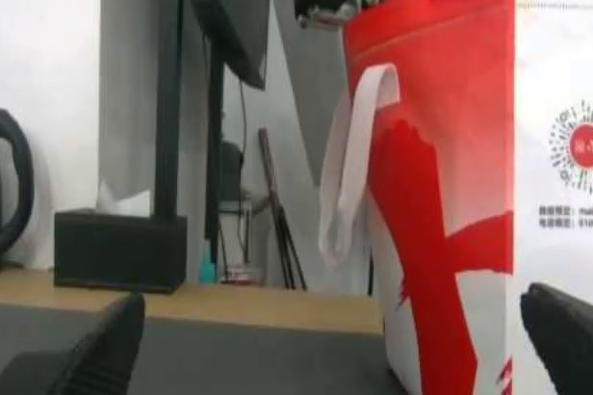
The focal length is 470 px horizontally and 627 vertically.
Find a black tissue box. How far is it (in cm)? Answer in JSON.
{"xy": [105, 251], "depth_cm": 79.1}
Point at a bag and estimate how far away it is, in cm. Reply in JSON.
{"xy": [548, 124], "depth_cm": 29.8}
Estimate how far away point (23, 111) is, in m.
0.88
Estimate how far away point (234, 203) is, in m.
2.09
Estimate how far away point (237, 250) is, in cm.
213.4
